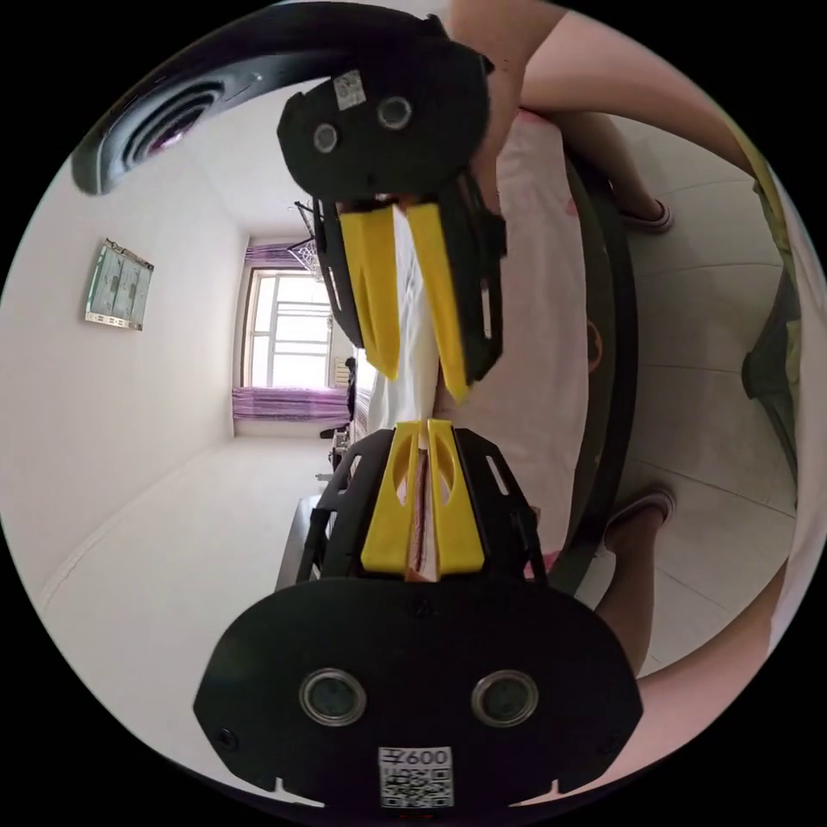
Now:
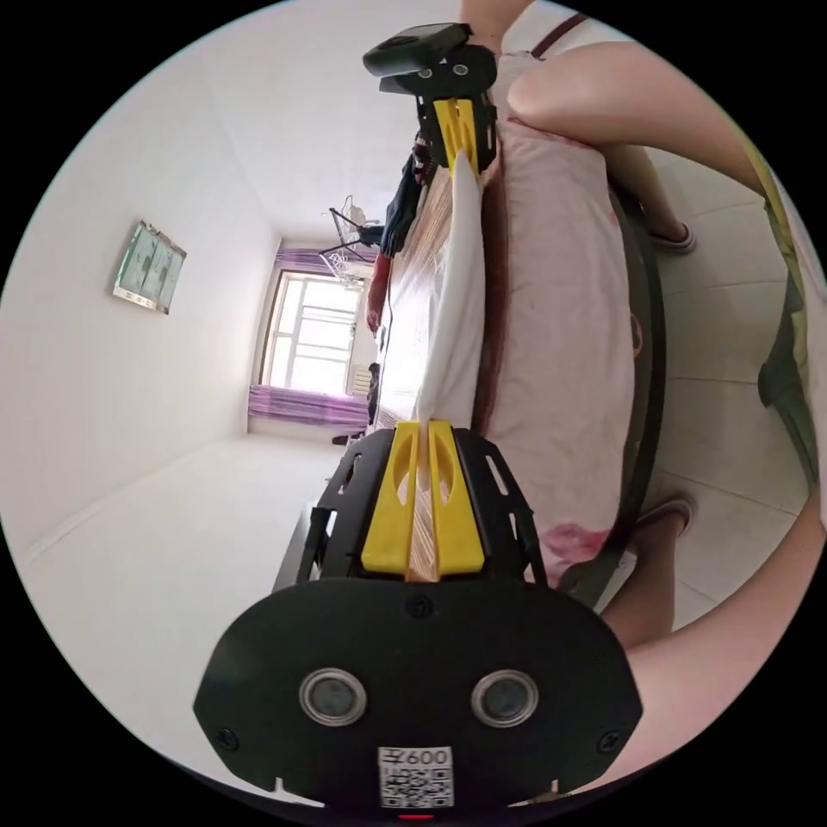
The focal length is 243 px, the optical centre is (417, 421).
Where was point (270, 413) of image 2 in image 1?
[255, 415]
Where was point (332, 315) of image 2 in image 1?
[308, 309]
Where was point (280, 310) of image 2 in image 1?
[254, 309]
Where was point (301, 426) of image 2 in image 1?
[287, 424]
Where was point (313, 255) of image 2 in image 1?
[282, 250]
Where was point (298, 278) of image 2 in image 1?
[270, 275]
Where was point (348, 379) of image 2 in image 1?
[329, 372]
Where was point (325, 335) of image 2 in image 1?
[302, 330]
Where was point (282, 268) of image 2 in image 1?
[252, 266]
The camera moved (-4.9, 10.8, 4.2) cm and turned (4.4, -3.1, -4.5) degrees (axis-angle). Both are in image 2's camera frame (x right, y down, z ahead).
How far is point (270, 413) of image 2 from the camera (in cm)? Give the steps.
In image 1: (255, 415)
Lens distortion: too large to triangulate
Estimated depth ≈ 423.9 cm
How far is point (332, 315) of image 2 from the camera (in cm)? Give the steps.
In image 1: (308, 309)
Lens distortion: too large to triangulate
Estimated depth ≈ 448.9 cm
